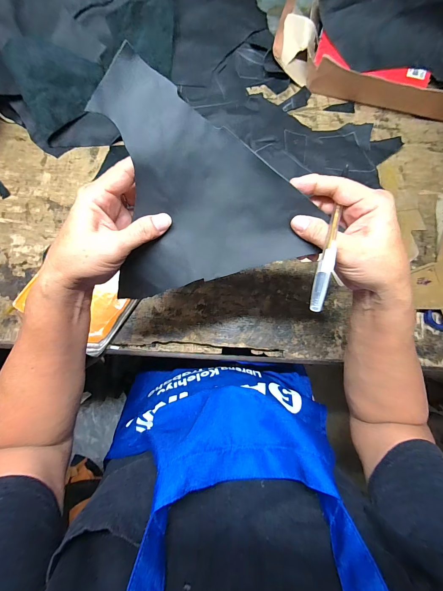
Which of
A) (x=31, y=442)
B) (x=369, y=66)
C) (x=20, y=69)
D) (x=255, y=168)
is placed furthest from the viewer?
(x=369, y=66)

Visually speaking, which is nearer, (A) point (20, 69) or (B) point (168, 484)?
(B) point (168, 484)

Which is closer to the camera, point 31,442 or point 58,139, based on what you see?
point 31,442

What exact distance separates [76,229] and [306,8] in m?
0.611

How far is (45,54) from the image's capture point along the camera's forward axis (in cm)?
39.7

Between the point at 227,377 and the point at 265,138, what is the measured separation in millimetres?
400

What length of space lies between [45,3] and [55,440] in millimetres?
596

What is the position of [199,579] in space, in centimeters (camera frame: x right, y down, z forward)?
(-1.4, 18.5, 17.1)

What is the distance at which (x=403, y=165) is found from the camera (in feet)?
1.524

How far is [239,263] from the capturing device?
9.85 inches

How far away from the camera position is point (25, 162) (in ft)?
1.421

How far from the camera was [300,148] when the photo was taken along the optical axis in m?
0.454

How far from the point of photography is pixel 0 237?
40.6 cm

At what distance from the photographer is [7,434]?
0.765ft

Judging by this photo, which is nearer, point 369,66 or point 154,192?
point 154,192

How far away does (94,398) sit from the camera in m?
0.991

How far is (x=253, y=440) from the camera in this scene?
255mm

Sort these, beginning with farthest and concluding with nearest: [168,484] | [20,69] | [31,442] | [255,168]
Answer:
[20,69]
[31,442]
[255,168]
[168,484]

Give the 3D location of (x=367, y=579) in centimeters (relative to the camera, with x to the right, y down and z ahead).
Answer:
(8.9, 17.3, 16.0)

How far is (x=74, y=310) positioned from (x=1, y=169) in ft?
1.197

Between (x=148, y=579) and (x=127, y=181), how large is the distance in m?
0.271

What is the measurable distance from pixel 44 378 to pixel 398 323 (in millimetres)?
331

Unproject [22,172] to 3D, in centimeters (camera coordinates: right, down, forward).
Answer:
(-32.7, -20.2, 43.0)
